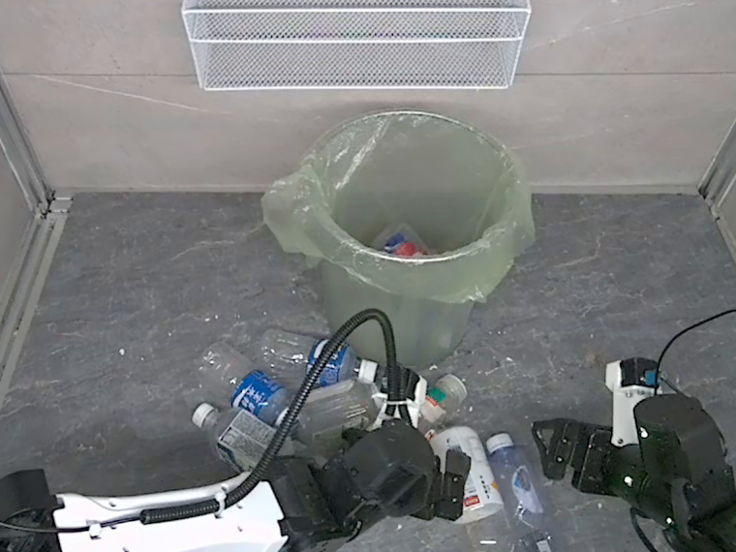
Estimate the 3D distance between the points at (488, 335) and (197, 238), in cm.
49.6
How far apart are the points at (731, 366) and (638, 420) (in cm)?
47.9
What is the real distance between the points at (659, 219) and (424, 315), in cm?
54.8
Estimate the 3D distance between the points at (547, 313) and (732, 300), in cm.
29.5
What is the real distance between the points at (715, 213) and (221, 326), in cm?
89.8
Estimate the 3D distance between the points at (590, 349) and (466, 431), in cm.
27.1
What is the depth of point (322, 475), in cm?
63.0
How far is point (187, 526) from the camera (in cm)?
50.7
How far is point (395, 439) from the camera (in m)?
0.62
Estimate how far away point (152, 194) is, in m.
1.23
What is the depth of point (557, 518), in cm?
87.9
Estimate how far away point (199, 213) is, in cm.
120.3
